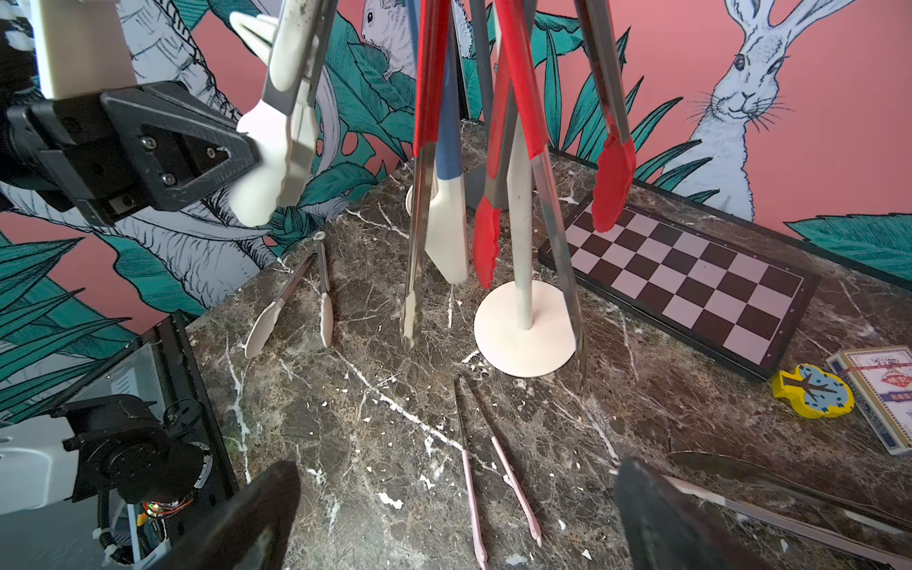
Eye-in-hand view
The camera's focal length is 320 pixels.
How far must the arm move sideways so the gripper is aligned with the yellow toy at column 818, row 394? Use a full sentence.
Lining my fingers up with the yellow toy at column 818, row 394 takes a sideways move of 363 mm right.
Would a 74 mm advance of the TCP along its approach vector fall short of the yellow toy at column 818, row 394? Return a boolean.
true
